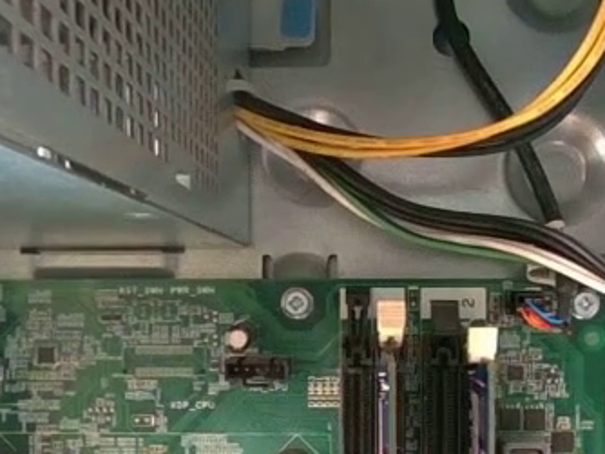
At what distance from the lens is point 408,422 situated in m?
0.165

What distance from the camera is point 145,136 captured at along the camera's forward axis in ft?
0.346

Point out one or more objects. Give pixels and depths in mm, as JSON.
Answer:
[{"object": "metal power supply box", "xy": [38, 29], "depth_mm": 72}]

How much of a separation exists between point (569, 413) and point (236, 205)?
0.321 ft

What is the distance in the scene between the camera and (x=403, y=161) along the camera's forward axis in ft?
0.633

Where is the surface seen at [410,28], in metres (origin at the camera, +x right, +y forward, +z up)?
(0.029, 0.197, 0.053)

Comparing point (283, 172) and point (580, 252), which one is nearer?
point (580, 252)

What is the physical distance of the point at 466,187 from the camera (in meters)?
0.191

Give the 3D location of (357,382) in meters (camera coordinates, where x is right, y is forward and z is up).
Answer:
(0.013, 0.166, -0.037)

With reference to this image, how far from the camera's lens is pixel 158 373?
183mm

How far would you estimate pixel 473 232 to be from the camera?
0.178 m

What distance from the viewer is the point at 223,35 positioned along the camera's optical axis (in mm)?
164

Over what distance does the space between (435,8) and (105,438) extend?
5.61 inches

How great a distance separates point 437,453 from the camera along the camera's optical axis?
6.43 inches

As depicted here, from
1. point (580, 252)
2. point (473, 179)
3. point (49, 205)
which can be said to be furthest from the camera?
point (473, 179)

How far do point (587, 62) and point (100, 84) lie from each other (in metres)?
0.100

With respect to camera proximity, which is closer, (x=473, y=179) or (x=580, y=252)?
(x=580, y=252)

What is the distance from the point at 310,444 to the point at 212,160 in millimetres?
76
